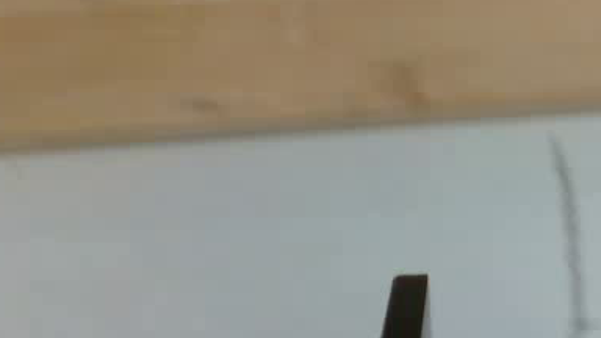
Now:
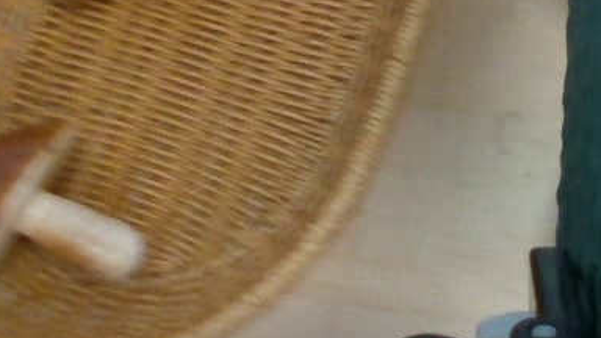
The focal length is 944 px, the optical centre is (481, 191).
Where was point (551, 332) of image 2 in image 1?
on the gripper
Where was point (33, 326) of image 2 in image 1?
out of view
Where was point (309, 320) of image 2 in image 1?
out of view
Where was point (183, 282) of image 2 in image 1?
out of view
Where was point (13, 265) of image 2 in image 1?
out of view
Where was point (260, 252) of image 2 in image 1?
out of view
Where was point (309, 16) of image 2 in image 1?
out of view
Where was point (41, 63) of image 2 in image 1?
out of view
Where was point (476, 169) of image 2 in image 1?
out of view
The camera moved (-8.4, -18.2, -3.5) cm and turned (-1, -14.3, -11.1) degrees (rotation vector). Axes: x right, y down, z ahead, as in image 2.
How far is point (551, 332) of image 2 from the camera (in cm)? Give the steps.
In image 1: it moves with the camera, so can't triangulate
Estimated depth: about 14.9 cm
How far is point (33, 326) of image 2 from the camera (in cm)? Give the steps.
In image 1: out of view, so can't triangulate
Estimated depth: about 42.6 cm
